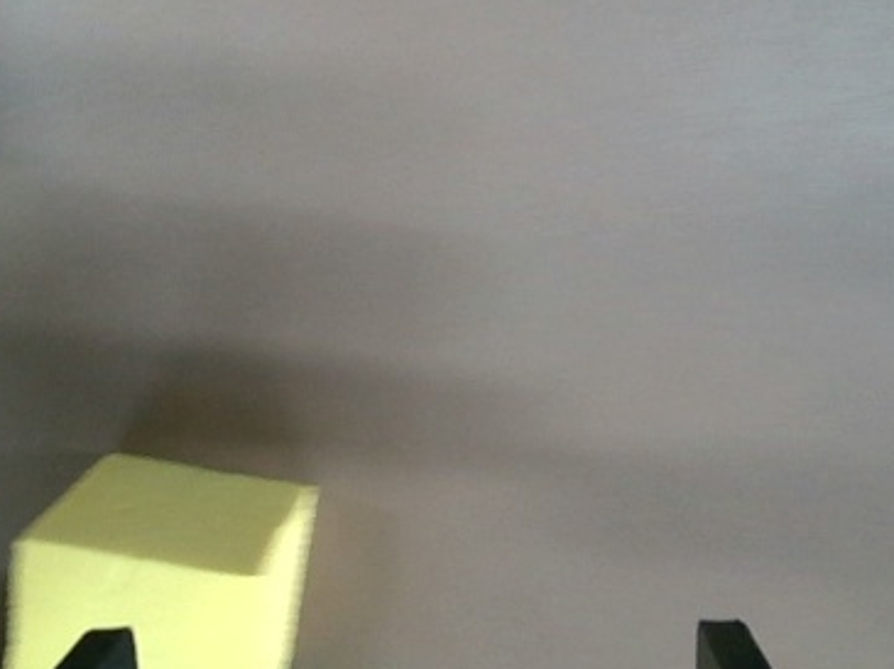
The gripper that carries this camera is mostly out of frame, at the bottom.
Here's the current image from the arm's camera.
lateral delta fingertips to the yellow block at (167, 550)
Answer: left: 6.6 centimeters
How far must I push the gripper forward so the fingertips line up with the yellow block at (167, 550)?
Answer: 7.0 centimeters
